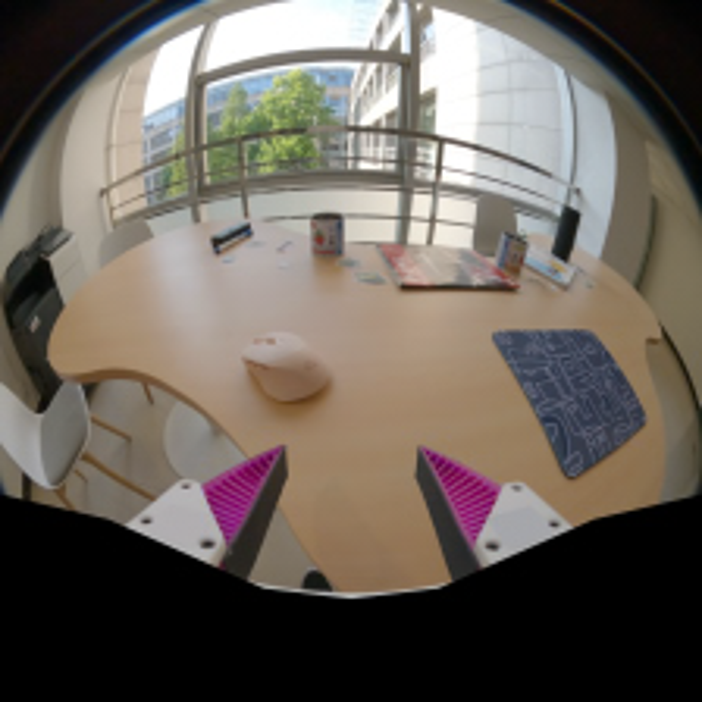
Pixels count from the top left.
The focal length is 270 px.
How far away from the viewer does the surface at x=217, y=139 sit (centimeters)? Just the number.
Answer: 129.4
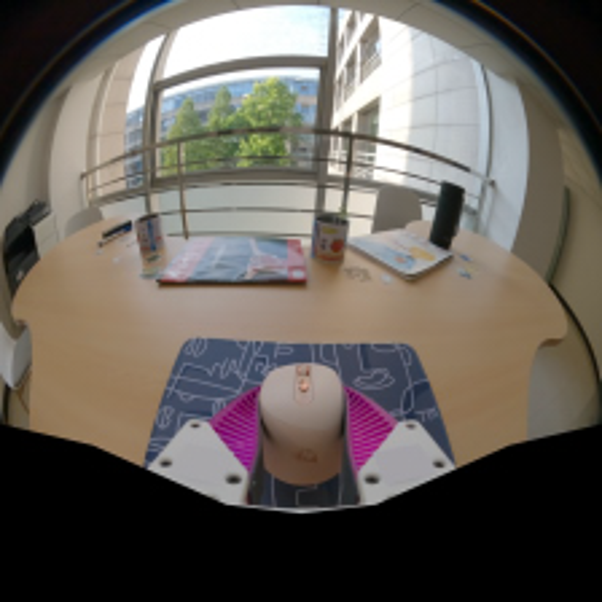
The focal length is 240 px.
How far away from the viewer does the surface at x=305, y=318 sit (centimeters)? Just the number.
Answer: 33.8
